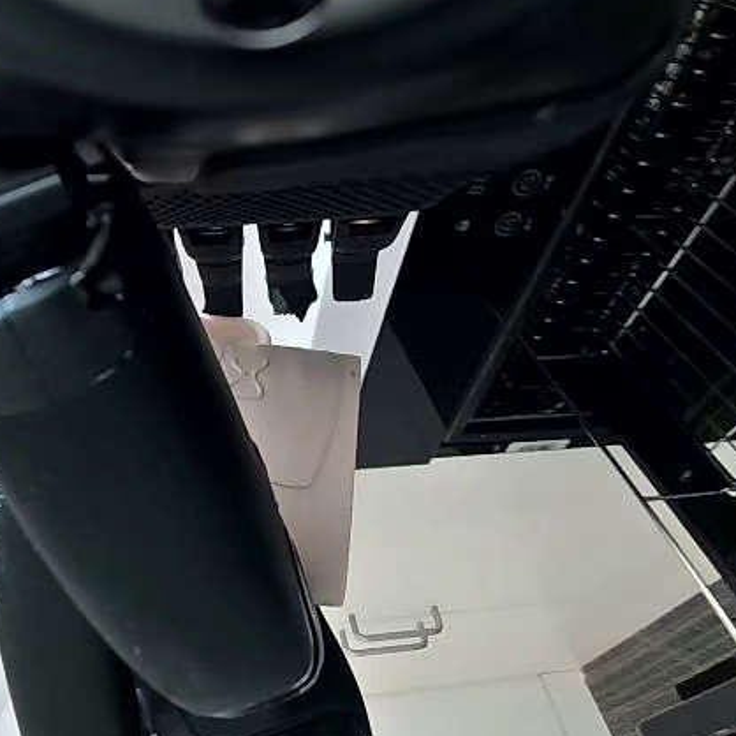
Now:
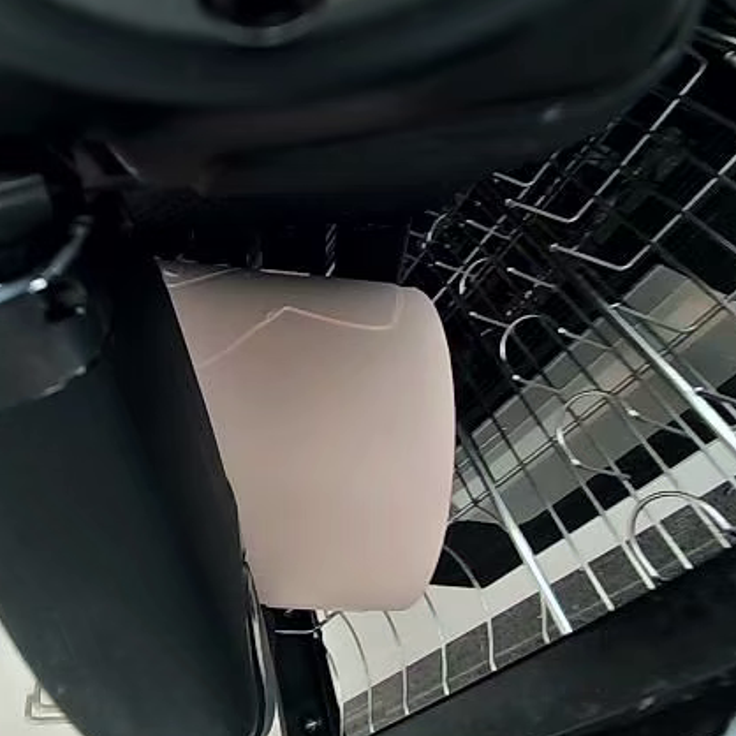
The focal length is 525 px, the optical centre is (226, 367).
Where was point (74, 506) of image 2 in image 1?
on the gripper
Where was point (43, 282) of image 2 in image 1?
moved
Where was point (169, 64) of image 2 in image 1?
on the gripper
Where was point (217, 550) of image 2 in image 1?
on the gripper
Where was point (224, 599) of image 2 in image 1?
on the gripper
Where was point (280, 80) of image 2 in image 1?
on the gripper
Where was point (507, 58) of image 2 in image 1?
on the gripper
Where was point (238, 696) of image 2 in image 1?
on the gripper
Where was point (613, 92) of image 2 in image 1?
on the gripper
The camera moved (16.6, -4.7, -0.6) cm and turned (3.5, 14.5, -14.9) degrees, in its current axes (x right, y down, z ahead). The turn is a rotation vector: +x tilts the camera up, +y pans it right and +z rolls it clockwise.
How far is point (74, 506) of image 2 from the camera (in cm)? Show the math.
Same point in image 1: it moves with the camera, so can't triangulate
Depth by eye ≈ 6.2 cm
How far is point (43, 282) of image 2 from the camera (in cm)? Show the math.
Same point in image 1: it moved, so can't triangulate
Depth by eye ≈ 5.5 cm
